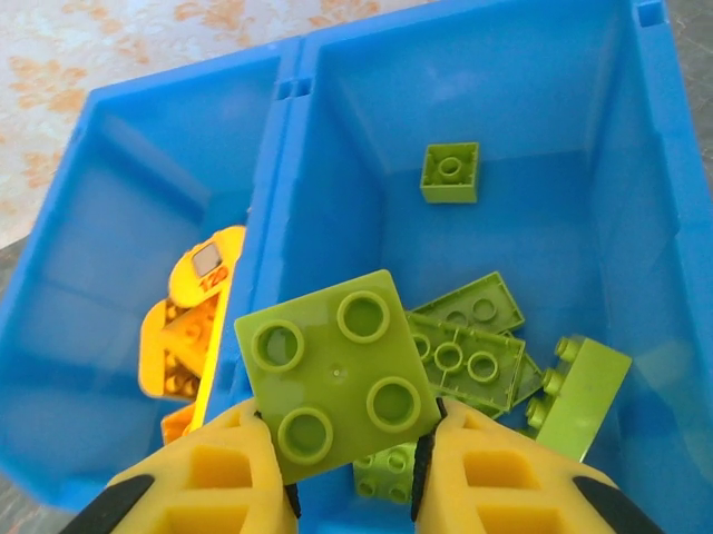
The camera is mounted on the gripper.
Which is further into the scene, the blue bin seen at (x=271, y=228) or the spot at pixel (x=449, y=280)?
The spot at pixel (x=449, y=280)
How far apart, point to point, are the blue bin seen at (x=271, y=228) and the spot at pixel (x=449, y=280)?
0.122 m
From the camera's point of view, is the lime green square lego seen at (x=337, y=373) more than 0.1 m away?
Nope
